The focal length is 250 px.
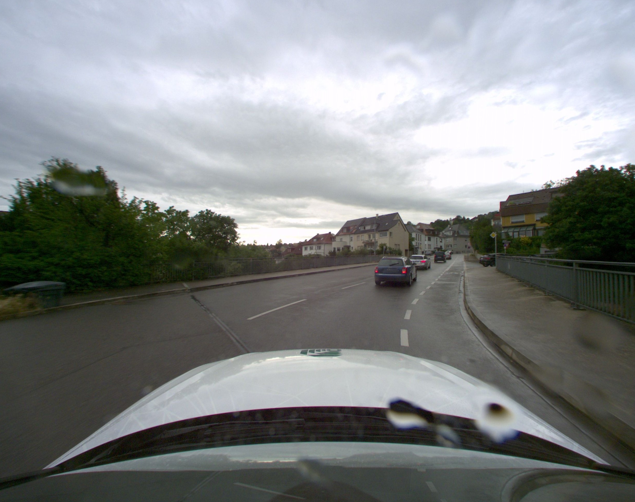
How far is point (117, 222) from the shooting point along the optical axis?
10799mm

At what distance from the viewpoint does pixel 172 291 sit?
10574mm

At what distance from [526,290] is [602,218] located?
1746 cm

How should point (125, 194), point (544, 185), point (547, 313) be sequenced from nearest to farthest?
point (547, 313)
point (125, 194)
point (544, 185)

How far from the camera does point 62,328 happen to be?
5.15m

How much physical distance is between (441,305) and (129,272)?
12.9m

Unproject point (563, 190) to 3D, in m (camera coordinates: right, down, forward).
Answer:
(21.05, -5.09, 21.57)

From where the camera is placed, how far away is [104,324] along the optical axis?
216 inches

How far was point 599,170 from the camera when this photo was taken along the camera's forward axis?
20162mm

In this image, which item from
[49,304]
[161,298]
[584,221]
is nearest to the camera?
[49,304]

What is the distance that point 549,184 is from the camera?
50444mm

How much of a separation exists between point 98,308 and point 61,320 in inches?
50.5

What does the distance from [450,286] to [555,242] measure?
58.5ft

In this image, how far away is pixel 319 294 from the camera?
31.0 feet

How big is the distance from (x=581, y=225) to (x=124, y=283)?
101 feet

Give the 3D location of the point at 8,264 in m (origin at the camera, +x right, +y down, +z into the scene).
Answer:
(-10.16, 0.44, 8.23)

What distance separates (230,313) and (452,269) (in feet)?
72.9

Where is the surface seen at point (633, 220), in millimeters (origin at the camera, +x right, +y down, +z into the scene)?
(21877, -2100, 17447)

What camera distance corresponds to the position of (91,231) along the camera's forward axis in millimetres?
10259

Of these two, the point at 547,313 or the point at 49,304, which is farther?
the point at 49,304

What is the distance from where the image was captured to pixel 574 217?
20.2 m

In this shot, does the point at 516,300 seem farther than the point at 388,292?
No

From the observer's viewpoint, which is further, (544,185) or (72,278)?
(544,185)
